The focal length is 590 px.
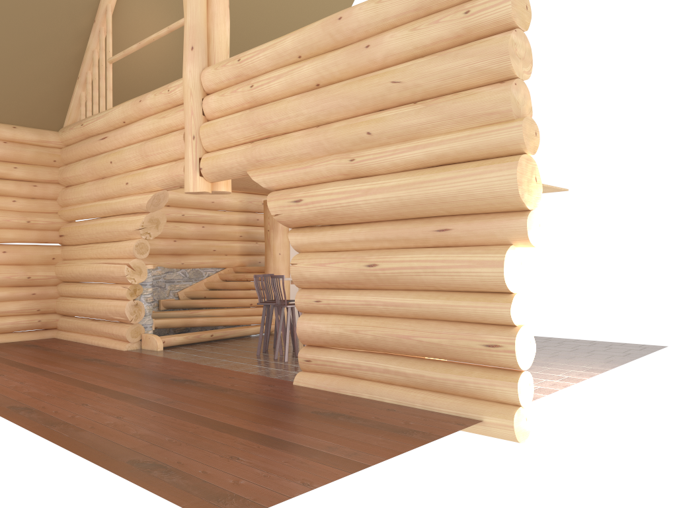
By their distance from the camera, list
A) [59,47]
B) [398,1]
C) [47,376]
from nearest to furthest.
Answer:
[398,1]
[47,376]
[59,47]

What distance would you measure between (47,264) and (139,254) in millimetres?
3298

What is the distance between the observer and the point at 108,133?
36.3ft

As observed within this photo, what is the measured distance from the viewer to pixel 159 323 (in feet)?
36.2

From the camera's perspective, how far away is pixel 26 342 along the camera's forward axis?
11.7 metres

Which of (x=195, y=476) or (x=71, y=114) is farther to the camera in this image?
(x=71, y=114)

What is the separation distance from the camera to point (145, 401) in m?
6.43

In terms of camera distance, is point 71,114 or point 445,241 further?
point 71,114

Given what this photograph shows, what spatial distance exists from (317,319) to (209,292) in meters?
6.16

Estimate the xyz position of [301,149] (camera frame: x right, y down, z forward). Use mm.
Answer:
(-465, -1304, 7296)

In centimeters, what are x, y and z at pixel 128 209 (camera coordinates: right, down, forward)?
(-373, -79, 1042)

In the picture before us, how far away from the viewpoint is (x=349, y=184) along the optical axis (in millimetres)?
6732

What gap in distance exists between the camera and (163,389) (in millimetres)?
7043

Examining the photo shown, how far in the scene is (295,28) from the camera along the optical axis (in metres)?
14.4

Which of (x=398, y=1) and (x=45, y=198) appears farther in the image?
(x=45, y=198)

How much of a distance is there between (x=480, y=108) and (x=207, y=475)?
3993mm

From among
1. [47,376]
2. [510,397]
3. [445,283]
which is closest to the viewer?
[510,397]

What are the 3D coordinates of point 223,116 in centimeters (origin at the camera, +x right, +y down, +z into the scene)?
(-171, -205, 872)

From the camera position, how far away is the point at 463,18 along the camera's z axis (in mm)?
5779

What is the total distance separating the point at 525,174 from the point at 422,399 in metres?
2.43

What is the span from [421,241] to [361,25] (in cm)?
261

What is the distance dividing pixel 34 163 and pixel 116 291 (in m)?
3.79

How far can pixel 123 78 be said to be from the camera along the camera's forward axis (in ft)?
41.5
